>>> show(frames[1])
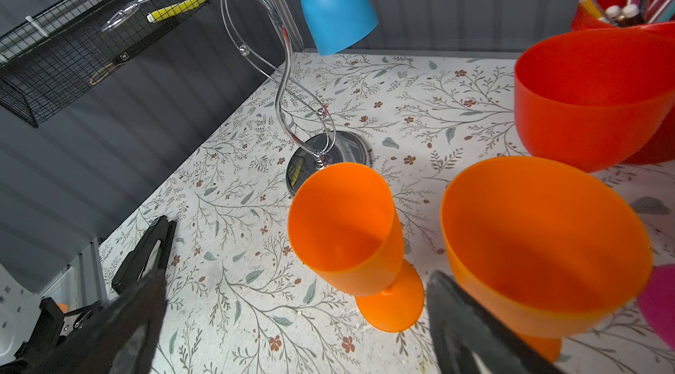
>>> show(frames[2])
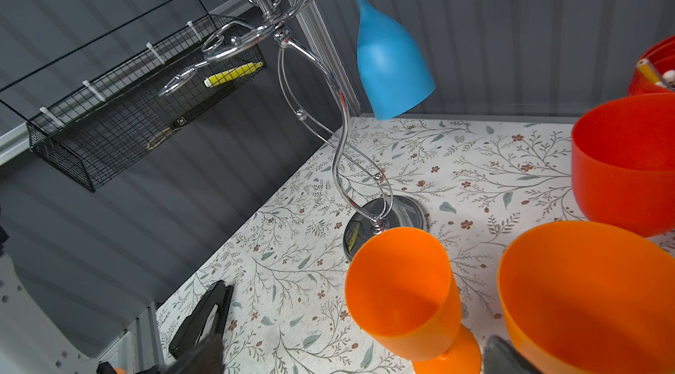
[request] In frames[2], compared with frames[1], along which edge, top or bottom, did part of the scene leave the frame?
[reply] bottom
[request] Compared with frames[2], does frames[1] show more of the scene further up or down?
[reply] down
